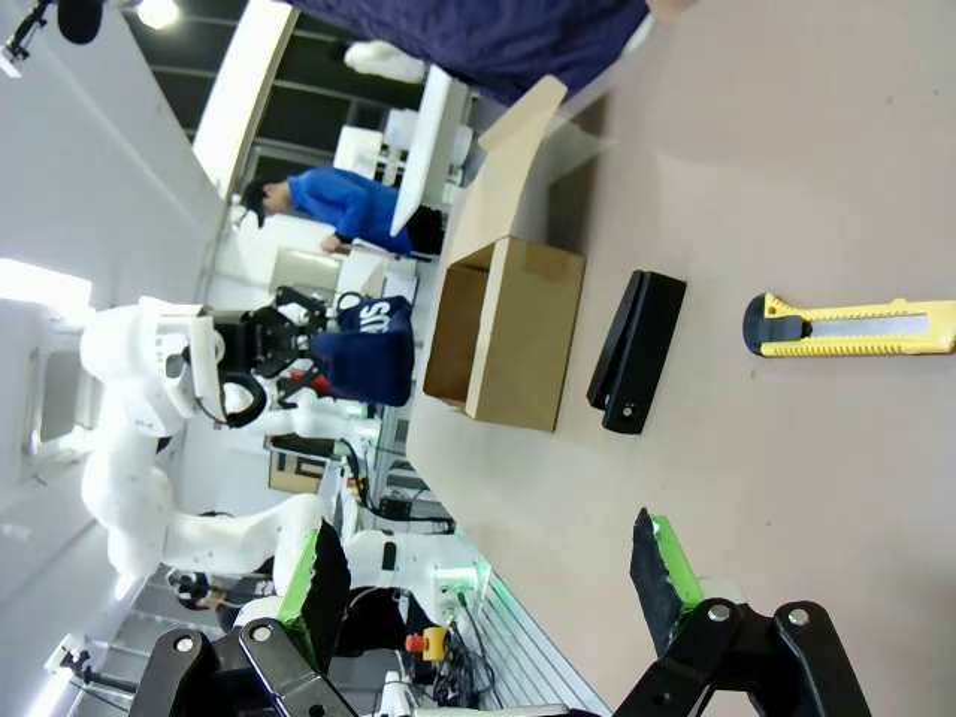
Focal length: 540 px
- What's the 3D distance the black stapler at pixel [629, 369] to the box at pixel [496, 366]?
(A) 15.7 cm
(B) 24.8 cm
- (A) 15.7 cm
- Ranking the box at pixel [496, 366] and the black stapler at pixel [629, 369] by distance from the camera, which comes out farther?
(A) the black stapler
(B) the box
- (B) the box
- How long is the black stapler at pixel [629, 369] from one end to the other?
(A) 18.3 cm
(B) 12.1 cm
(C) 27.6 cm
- (B) 12.1 cm
